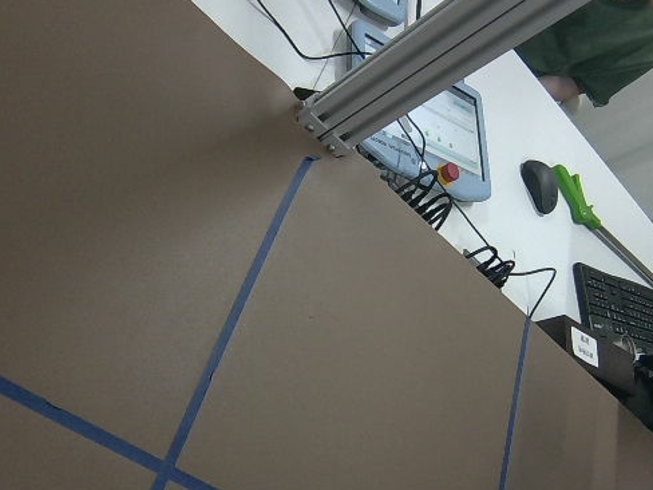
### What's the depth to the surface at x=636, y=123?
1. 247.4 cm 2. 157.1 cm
1. 247.4 cm

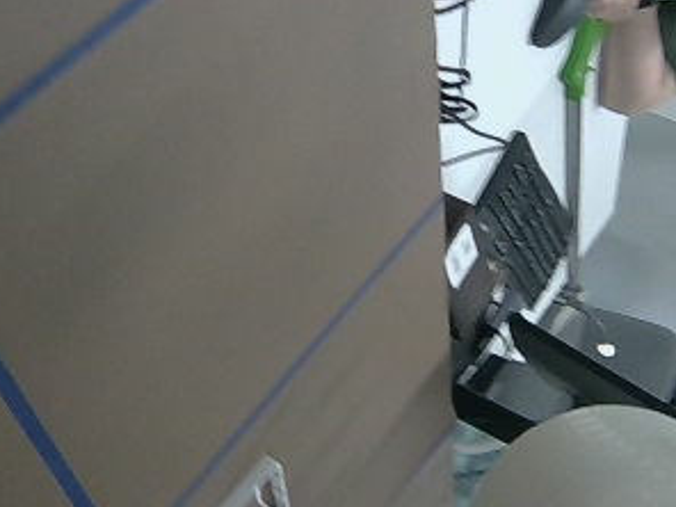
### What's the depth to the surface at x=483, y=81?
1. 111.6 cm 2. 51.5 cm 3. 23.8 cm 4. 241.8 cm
1. 111.6 cm

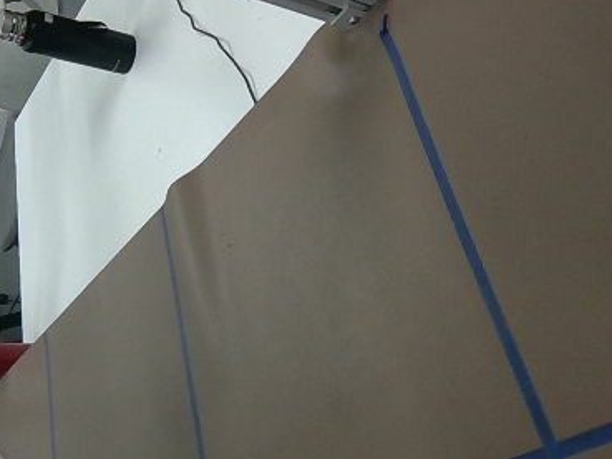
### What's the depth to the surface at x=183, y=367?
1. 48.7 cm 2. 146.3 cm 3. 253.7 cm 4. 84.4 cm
4. 84.4 cm

